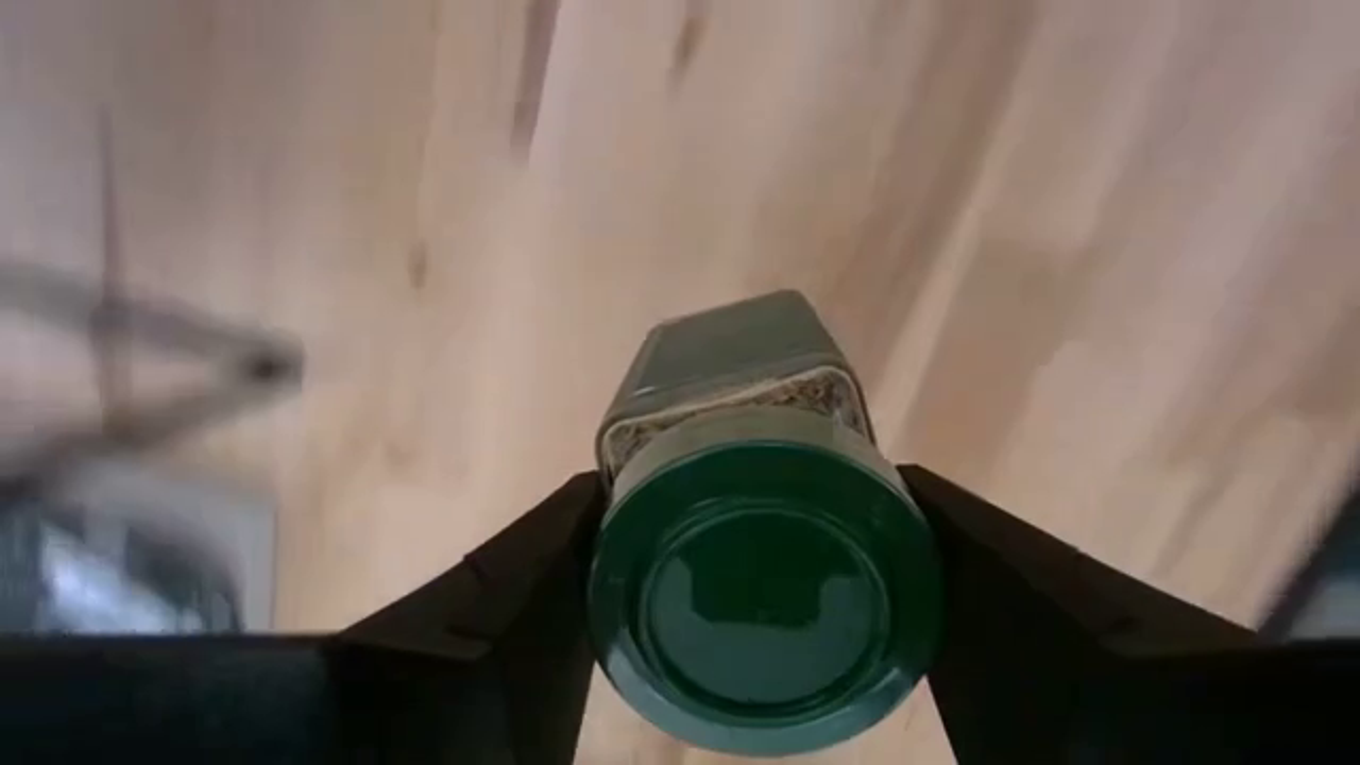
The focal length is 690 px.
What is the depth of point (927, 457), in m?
0.296
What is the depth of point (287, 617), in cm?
36.0
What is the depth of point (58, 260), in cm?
30.6
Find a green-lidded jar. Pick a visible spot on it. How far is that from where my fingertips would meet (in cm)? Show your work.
Where the fingertips would meet: pixel (749, 509), depth ≈ 11.0 cm
Green-lidded jar: pixel (768, 566), depth ≈ 7.9 cm
Forward = object depth - fingertip depth = 7.9 - 11.0 = -3.1 cm
Right of the fingertips ≈ -0.1 cm
Down from the fingertips ≈ 0.1 cm
Total distance = √(forward² + right² + down²) = √((-3.1)² + (-0.1)² + 0.1²) = 3.1 cm
